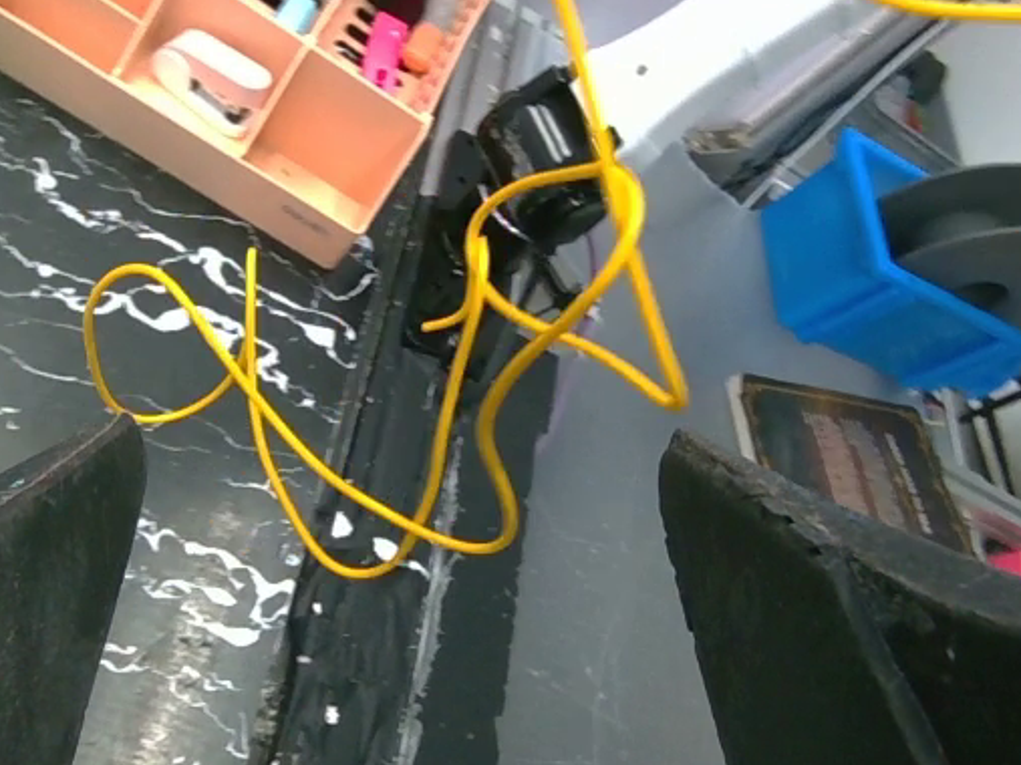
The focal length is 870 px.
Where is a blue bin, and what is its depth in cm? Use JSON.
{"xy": [858, 307], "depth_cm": 70.6}
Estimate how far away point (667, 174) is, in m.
0.783
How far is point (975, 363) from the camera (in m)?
0.764
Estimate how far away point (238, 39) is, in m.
0.500
